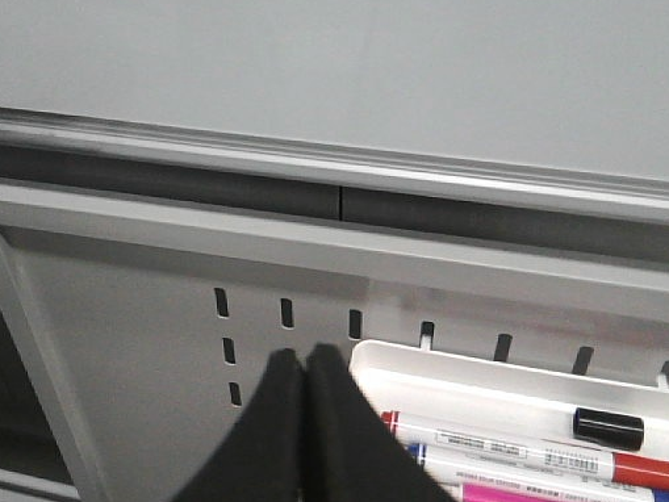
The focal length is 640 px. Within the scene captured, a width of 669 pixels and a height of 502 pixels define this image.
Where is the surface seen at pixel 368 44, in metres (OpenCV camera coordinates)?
(0.013, -0.081, 0.250)

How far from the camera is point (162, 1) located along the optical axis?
256 mm

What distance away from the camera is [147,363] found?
428 mm

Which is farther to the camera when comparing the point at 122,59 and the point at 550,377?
the point at 550,377

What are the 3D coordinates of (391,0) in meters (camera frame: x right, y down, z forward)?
(0.021, -0.093, 0.238)

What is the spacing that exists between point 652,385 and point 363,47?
0.774 ft

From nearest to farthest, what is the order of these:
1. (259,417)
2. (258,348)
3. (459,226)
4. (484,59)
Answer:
(259,417) < (484,59) < (459,226) < (258,348)

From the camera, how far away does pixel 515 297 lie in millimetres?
317

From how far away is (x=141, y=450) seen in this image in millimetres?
500

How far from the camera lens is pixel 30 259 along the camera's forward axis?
15.08 inches

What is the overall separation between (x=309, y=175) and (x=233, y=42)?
0.220ft

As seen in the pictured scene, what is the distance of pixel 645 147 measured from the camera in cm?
25.6

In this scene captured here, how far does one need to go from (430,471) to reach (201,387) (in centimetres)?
17.4

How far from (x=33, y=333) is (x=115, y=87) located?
20.7 cm

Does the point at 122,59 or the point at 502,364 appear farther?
the point at 502,364

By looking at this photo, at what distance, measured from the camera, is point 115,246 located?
1.189 ft

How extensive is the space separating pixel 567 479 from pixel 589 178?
0.487ft

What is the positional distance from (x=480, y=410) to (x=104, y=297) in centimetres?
23.0

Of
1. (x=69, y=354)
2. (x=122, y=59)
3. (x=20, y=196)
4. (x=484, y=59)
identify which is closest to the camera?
(x=484, y=59)

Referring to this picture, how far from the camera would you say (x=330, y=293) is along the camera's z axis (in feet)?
1.158

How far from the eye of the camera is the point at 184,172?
0.314 meters

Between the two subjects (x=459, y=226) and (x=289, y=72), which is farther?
(x=459, y=226)

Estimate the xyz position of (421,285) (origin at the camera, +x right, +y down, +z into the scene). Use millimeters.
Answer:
(43, 17, 323)
